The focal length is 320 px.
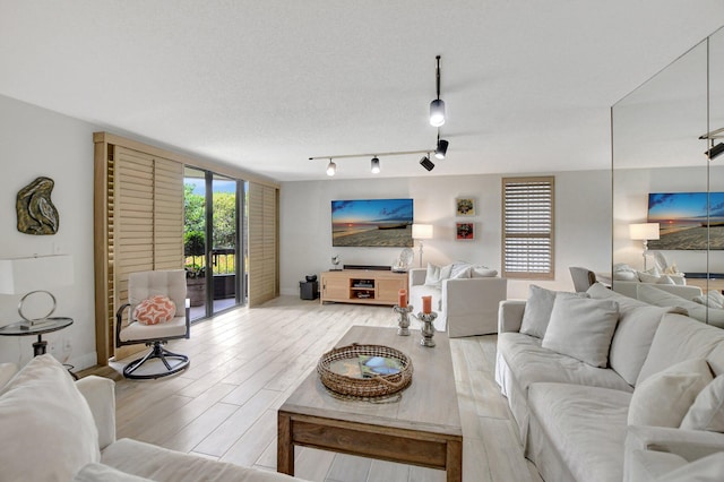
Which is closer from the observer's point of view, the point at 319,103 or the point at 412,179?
the point at 319,103

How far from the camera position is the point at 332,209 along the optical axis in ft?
20.9

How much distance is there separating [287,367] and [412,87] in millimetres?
2669

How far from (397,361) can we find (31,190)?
325 centimetres

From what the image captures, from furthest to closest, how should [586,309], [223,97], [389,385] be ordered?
[223,97] → [586,309] → [389,385]

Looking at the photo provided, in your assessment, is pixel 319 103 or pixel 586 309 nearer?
pixel 586 309

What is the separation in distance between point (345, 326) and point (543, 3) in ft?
12.7

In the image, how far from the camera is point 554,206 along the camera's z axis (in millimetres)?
5555

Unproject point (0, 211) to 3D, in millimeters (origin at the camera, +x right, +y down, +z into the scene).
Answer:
(-2800, -232, 2498)

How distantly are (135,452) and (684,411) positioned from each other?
2.01 metres

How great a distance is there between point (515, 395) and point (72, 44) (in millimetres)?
3411

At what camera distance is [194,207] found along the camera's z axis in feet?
16.0

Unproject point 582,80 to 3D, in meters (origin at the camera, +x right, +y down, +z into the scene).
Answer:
(1.56, -1.13, 2.29)

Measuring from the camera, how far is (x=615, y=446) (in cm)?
126

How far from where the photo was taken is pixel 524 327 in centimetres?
265

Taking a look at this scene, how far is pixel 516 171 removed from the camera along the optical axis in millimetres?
5508

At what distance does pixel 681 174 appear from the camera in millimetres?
2107

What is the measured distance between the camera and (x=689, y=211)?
1.94 metres

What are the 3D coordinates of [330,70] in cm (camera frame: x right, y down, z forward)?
(-21, -112, 213)

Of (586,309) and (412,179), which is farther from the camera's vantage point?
(412,179)

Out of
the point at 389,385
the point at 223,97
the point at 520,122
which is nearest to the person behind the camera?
the point at 389,385

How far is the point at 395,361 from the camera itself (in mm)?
1840

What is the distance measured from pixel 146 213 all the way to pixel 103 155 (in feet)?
2.30
